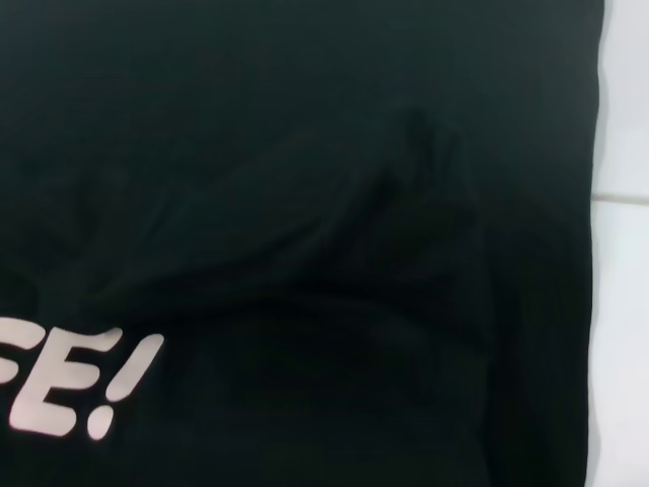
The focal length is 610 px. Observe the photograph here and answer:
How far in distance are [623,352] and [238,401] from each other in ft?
0.501

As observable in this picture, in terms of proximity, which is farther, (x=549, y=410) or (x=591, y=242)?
(x=591, y=242)

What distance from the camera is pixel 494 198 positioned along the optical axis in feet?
0.979

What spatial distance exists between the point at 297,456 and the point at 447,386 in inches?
2.51

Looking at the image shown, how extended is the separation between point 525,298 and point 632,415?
60 millimetres

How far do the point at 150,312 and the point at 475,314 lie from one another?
0.145m

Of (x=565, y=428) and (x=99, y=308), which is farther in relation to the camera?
(x=99, y=308)

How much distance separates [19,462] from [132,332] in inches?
2.63

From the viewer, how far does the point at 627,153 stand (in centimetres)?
30.9

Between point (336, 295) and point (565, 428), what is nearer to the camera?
point (565, 428)

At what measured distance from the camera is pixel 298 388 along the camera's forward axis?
251mm

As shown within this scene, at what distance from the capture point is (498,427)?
0.230 meters

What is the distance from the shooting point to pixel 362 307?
0.884ft

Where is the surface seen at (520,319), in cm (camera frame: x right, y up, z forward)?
(7.9, -3.1, 25.6)

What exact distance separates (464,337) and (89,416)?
158 millimetres

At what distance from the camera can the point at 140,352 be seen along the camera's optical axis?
272mm

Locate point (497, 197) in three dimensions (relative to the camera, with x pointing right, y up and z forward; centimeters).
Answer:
(8.1, 2.3, 29.8)

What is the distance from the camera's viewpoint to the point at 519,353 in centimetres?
24.6

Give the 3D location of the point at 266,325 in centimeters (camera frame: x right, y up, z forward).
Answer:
(-2.9, -3.6, 27.3)

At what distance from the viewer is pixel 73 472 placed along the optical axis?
9.46 inches

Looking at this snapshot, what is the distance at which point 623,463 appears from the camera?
0.213 m
